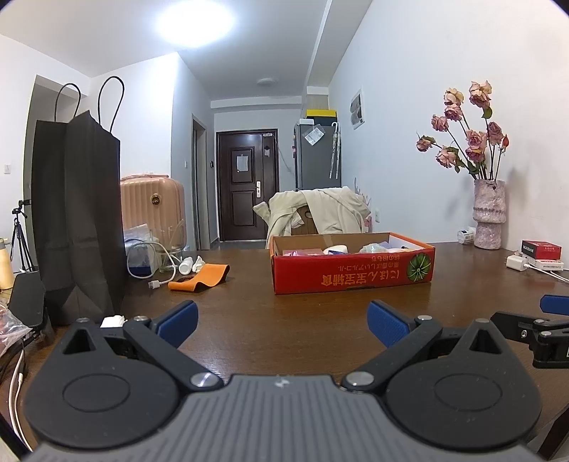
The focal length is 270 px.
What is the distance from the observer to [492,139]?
59.0cm

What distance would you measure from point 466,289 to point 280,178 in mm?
4666

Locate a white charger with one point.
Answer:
(516,263)

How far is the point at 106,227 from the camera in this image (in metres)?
0.369

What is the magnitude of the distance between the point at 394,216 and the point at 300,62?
8.497 feet

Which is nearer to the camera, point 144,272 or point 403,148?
point 144,272

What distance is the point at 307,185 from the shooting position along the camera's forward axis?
325.0 centimetres

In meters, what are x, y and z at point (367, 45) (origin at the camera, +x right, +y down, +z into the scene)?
(0.721, -1.665, 1.776)

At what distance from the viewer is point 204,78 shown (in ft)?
10.884

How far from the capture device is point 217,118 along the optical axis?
4.640m

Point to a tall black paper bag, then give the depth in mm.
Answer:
(78, 213), 299 mm

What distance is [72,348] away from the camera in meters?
0.065

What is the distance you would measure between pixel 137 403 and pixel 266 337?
29.0 cm

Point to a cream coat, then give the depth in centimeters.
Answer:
(320, 210), 135.0 centimeters

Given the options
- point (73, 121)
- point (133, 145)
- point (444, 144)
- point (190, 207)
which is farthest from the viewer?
point (190, 207)

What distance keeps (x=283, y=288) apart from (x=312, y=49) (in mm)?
3221

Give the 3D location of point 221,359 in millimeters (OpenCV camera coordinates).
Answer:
(-71, 138, 269)

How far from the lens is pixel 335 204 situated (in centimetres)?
134.6

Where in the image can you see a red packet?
(541, 249)

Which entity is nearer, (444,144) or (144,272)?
(144,272)

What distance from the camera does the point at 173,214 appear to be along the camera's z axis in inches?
26.40

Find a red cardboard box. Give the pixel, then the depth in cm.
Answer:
(352, 272), 46.1 cm

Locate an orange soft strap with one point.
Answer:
[199,277]
